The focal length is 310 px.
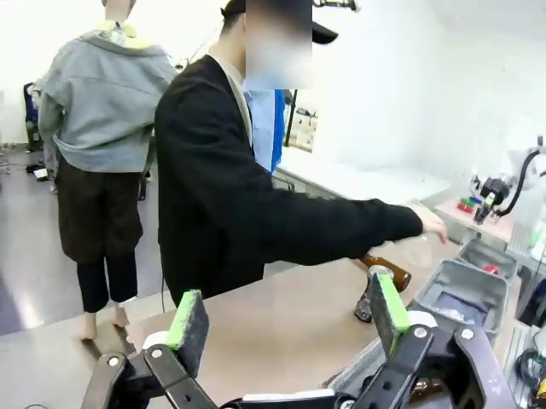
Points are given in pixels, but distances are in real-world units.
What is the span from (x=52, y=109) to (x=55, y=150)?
0.20 metres

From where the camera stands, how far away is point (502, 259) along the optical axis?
926 millimetres

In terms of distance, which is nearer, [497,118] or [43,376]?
[43,376]

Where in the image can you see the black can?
(368, 301)

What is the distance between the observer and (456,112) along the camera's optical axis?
2937 millimetres

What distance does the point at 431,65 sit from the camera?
9.195 ft

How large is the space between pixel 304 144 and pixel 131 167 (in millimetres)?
1725

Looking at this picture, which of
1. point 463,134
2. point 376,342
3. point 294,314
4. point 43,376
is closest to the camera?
point 376,342

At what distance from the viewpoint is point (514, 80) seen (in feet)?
7.83

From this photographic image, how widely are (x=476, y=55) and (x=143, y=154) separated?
3456 millimetres

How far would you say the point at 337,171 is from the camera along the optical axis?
6.403 feet

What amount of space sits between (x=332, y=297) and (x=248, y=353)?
0.28m

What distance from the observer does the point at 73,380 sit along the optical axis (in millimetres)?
1063

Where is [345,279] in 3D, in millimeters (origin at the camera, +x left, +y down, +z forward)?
(-187, 191, 805)

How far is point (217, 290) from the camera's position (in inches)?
30.38

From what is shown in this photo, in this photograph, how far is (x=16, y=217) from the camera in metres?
2.16

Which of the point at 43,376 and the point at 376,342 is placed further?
the point at 43,376

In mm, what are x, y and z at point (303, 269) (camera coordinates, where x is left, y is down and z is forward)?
(-75, 164, 824)
